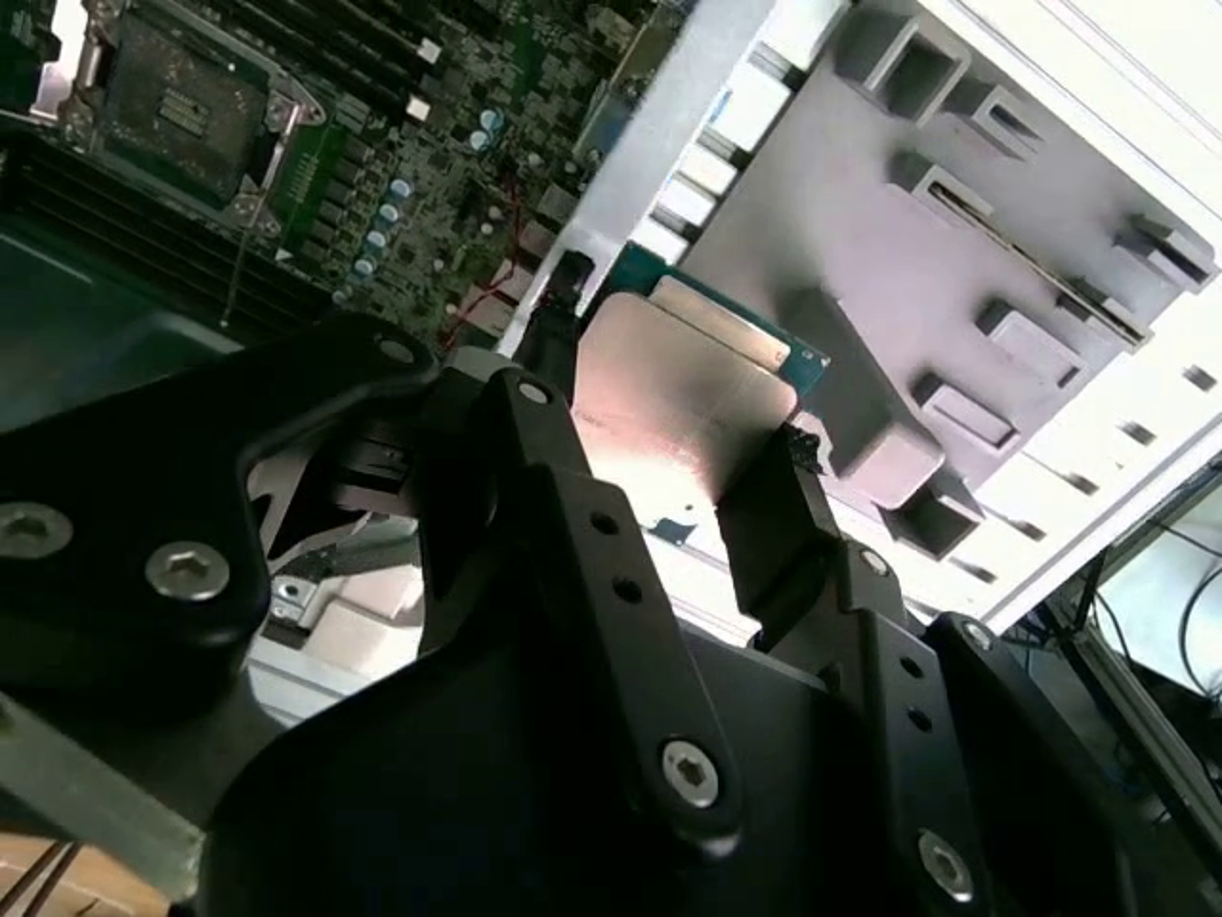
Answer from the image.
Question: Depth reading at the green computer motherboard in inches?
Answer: 12.9 inches

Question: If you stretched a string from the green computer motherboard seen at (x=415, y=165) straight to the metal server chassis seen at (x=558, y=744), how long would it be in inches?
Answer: 12.2 inches

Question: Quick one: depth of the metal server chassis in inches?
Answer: 2.7 inches

